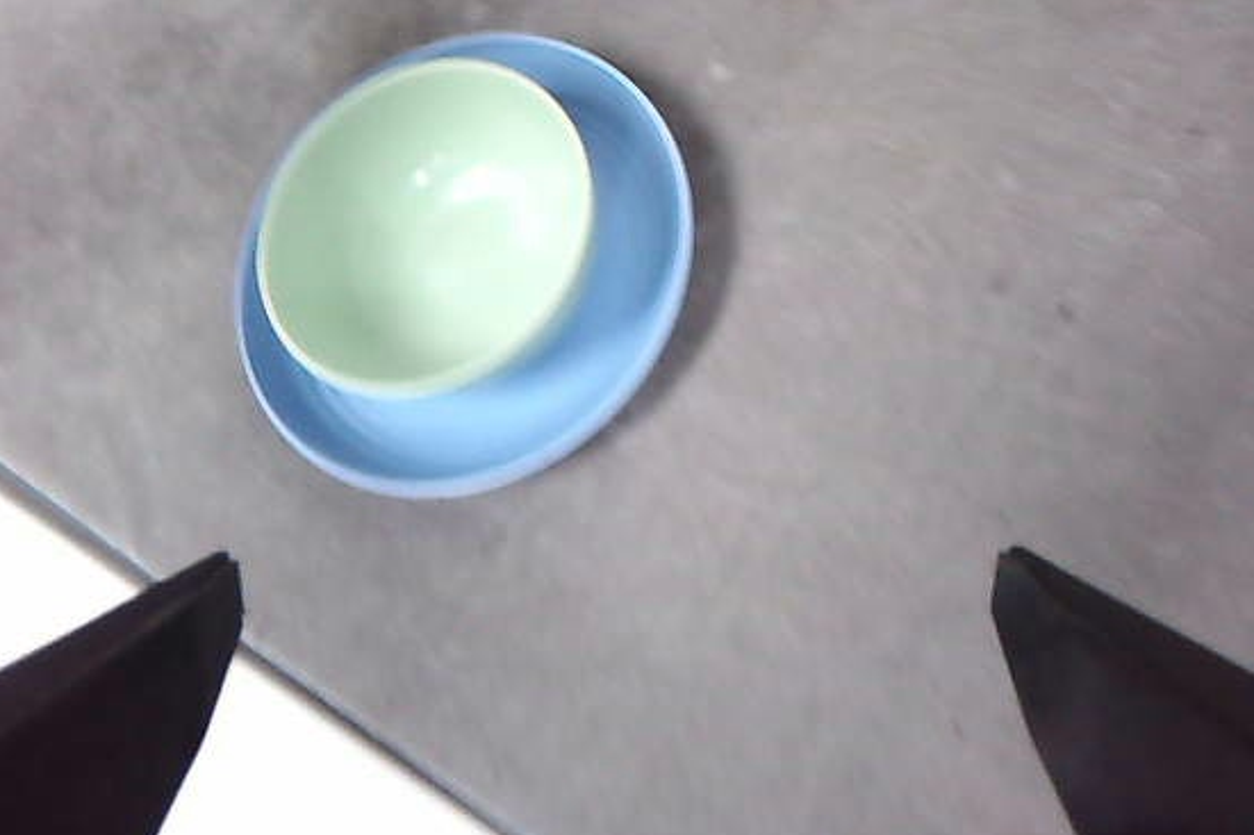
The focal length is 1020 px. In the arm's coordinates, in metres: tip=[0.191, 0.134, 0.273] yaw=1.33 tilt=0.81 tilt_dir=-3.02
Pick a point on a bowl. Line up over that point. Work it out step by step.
Bowl: pixel (422, 226)
Spot straight below the gripper: (874, 687)
Gap right in the image ~ -0.170 m
Gap up in the image ~ 0.186 m
Image right, in the arm's axes = (cos(yaw), sin(yaw)) = (cos(1.33), sin(1.33)) = (0.238, 0.971)
Image up, in the arm's axes = (-sin(yaw), cos(yaw)) = (-0.971, 0.238)
Move = gap right * image right + gap up * image up = -0.170 * (0.238, 0.971) + 0.186 * (-0.971, 0.238) = (-0.221, -0.121) m
Target = tip + move = (0.191, 0.134) + (-0.221, -0.121) = (-0.030, 0.013) m
Distance to move = sqrt((-0.221)**2 + (-0.121)**2) = 0.252 m
Lined up to begin with (within 0.02 m)? 0.252 >= 0.02, so no
